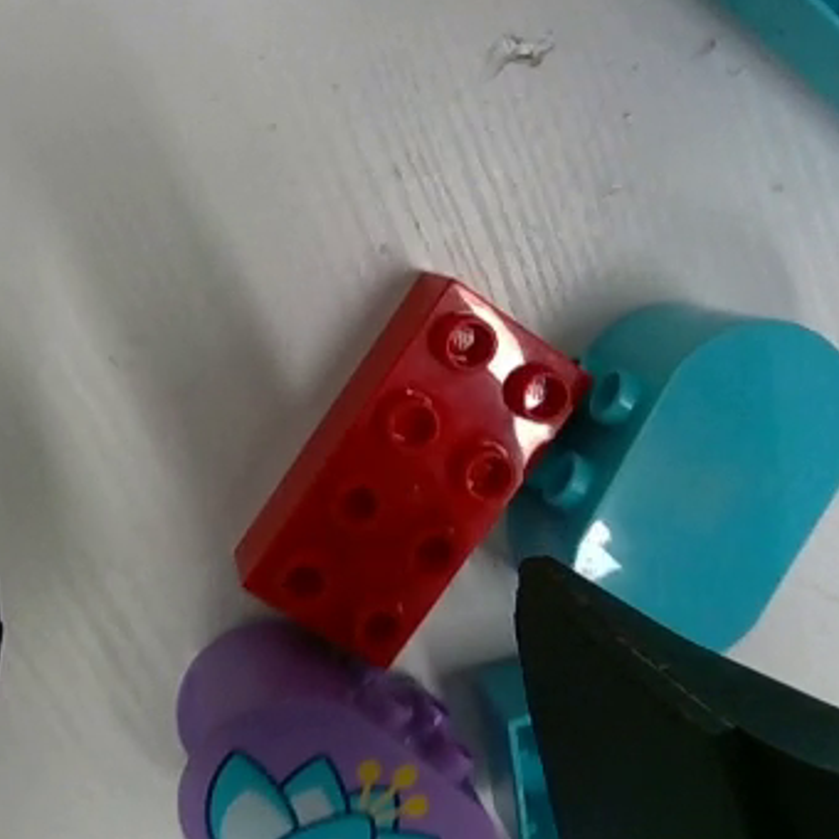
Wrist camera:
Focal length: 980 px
Question: Robot, how far are your fingertips from the red brick at x=410, y=475 (cm)?
Answer: The separation between the fingertips and the red brick at x=410, y=475 measures 3.5 cm.

